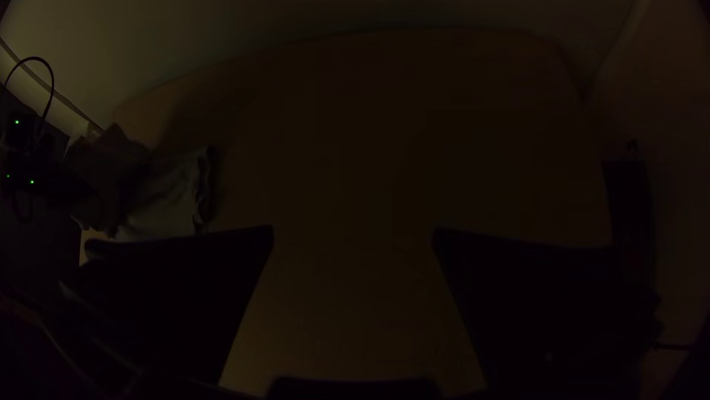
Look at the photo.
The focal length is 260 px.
which is nearer, the spot at (379, 255) or the spot at (310, 156)
a: the spot at (310, 156)
b: the spot at (379, 255)
Answer:
b
How far is it from the spot at (306, 332) over to the spot at (557, 236)?
a: 442mm
b: 640mm
c: 210mm
d: 305mm
Answer:
d
distance from camera to the spot at (557, 236)?
a: 124mm
b: 215mm
Answer:
b
Relative to the camera, is the spot at (352, 72) farther off than the spot at (338, 370)?
a: No
b: Yes
Answer:
b
Any idea how far the spot at (379, 255) is from the spot at (352, 72)?
a: 119mm
b: 528mm
c: 251mm
d: 57mm
Answer:
c
Checking: how far is the spot at (306, 332) from my camera right now?
a: 394mm
b: 143mm
c: 237mm
d: 86mm
Answer:
c
